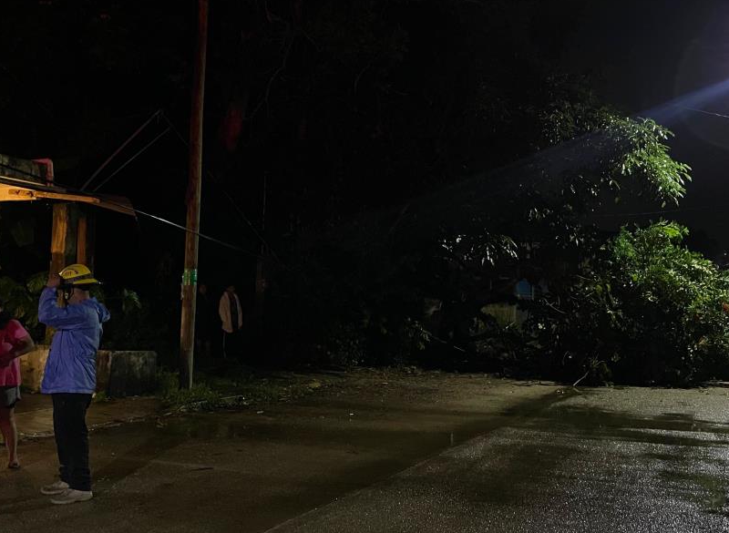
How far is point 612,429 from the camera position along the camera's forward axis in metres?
10.7

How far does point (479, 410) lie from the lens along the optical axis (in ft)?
41.4

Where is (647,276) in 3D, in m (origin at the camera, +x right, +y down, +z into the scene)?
(6.36, 0.22, 18.39)

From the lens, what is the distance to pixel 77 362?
6.40m

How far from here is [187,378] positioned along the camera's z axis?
12765 mm

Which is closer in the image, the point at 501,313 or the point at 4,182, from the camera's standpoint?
the point at 4,182

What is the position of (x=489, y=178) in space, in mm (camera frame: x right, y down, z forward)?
(2793, -1971, 18160)

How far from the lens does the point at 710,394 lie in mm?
15414

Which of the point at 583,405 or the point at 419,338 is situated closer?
the point at 583,405

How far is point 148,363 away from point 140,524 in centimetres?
716

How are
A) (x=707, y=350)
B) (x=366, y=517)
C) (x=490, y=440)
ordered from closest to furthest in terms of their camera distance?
(x=366, y=517) → (x=490, y=440) → (x=707, y=350)

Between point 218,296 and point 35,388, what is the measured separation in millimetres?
7334

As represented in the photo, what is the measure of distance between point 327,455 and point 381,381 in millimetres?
8212

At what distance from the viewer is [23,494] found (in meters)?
6.74

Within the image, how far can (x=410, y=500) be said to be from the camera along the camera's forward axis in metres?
6.58

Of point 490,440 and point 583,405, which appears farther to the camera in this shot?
point 583,405

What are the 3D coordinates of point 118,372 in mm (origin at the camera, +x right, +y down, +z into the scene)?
(-3698, 1591, 12312)

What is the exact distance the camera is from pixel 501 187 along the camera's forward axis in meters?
18.3

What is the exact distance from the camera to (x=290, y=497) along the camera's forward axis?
6707 mm

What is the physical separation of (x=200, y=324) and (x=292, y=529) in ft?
43.8

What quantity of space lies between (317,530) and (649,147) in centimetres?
1555

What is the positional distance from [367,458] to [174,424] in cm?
333

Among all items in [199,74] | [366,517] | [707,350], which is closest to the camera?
[366,517]
